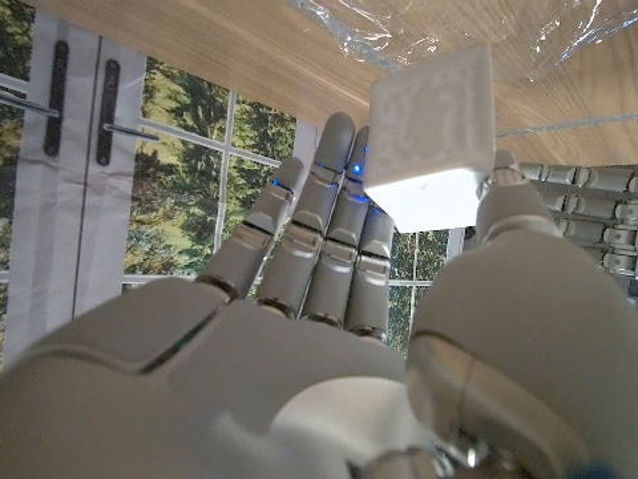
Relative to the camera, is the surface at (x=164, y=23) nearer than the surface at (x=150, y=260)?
Yes.
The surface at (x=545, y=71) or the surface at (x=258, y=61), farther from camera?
surface at (x=258, y=61)
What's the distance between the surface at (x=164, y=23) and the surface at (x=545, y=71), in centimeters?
40.6
